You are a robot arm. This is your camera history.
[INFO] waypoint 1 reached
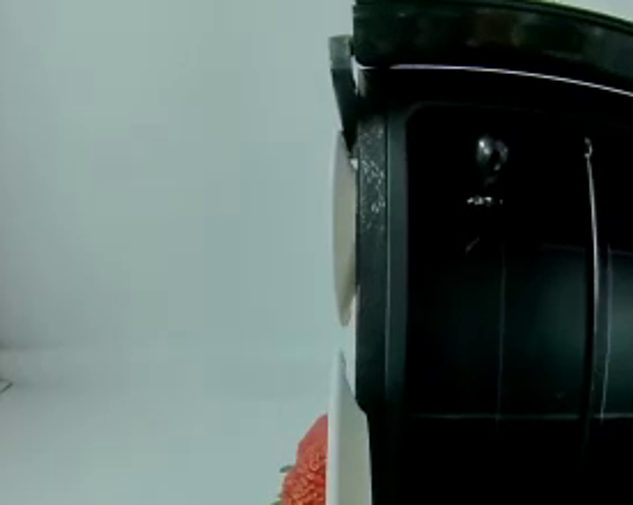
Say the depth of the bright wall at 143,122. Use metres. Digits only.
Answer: 0.887
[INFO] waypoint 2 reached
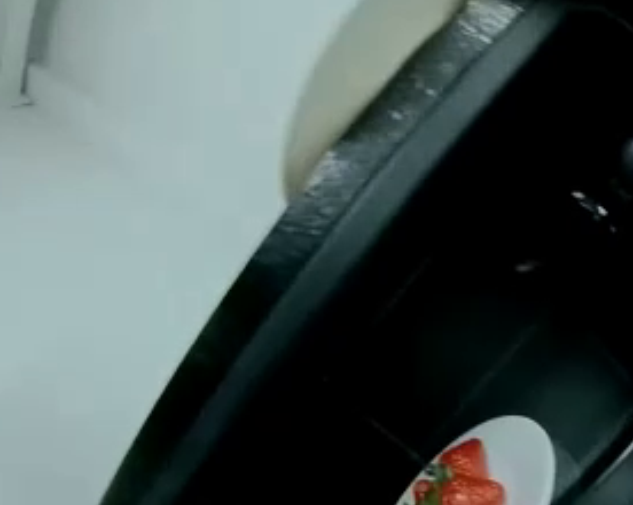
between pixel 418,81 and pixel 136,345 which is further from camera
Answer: pixel 136,345
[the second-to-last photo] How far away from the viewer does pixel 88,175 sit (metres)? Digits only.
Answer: 0.946
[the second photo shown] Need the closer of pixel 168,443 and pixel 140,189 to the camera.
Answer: pixel 168,443
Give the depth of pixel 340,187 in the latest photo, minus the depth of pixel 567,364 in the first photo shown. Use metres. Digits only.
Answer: -0.316
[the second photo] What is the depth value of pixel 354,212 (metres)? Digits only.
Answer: 0.128
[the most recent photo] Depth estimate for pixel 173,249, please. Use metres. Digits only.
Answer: 0.983
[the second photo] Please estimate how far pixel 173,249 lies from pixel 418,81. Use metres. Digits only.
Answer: 0.962
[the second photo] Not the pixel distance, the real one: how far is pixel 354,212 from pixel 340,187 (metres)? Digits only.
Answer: 0.011
